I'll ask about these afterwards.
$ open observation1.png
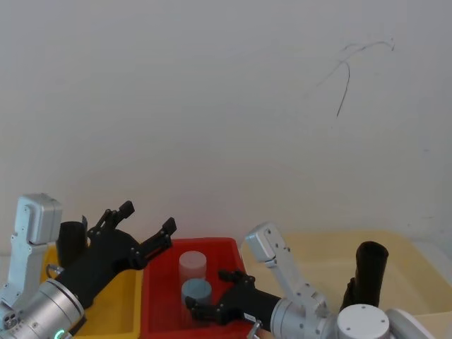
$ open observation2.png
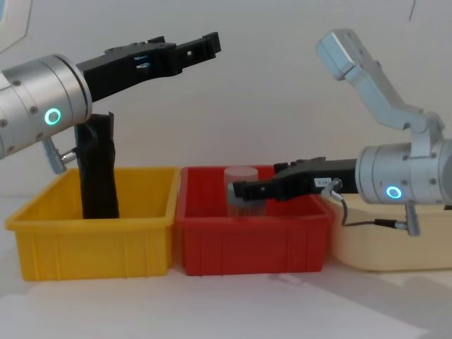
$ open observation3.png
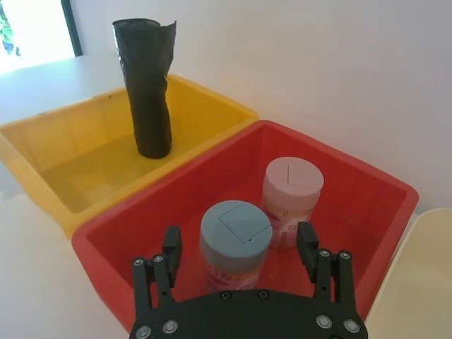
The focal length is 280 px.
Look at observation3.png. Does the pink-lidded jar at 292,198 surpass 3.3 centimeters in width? yes
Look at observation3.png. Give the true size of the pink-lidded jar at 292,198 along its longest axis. 8.4 centimeters
